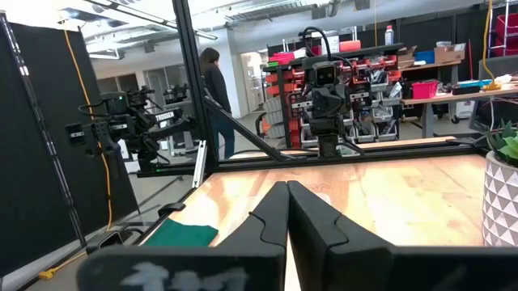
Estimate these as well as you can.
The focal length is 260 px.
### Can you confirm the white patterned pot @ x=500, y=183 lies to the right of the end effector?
Yes.

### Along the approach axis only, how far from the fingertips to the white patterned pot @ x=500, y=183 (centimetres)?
17.0 centimetres.

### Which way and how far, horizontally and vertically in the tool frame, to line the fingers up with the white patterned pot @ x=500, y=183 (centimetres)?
Right: 26.5 centimetres / down: 8.8 centimetres.

